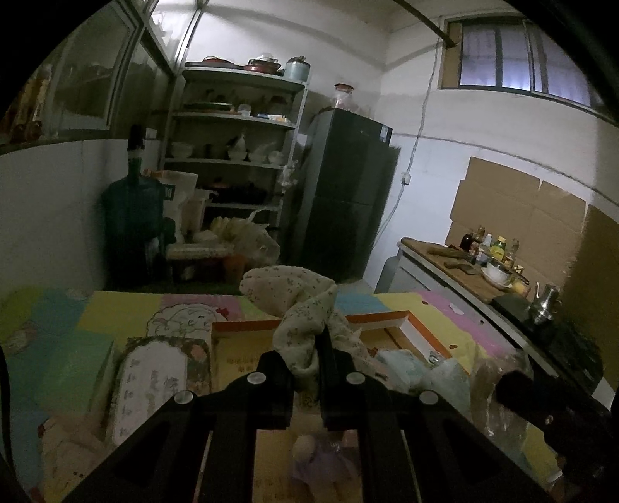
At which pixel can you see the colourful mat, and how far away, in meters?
[115, 313], 0.250 meters

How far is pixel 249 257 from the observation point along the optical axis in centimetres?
97.4

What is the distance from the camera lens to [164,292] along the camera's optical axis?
2.515ft

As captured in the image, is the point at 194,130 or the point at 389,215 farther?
the point at 389,215

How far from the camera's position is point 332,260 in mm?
2119

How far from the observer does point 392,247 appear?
201.5 cm

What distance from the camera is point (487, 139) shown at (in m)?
1.060

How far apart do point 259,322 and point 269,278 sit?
0.505ft

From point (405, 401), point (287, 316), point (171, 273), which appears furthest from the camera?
point (171, 273)

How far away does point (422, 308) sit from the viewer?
447 mm

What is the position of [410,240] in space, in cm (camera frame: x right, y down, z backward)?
(56.0, -16.3, -121.2)

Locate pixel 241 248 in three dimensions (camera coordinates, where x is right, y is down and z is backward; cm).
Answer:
(-27.9, -8.9, -96.3)

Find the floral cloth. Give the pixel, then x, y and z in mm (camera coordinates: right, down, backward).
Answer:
(293, 293), at (-7, 13, -124)

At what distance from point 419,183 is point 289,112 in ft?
4.175

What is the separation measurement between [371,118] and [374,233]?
1.254 meters

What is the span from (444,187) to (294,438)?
181.0cm

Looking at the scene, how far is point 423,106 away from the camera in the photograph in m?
1.498

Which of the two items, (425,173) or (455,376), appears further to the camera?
(425,173)

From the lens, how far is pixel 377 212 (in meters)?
2.052
